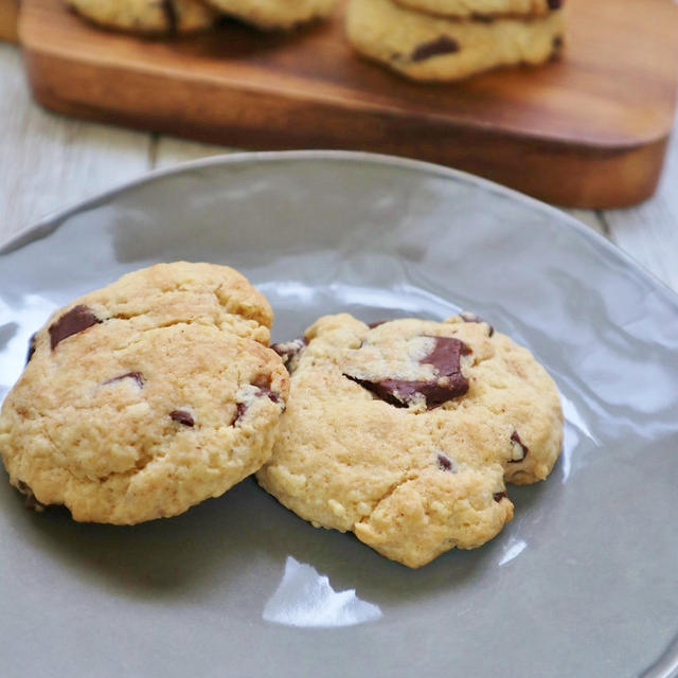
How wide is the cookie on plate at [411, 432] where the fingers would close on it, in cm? About 6.6 centimetres
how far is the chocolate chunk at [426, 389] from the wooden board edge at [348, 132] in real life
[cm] About 14.3 centimetres
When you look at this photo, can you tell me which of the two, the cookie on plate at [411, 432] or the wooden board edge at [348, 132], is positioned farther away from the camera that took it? The wooden board edge
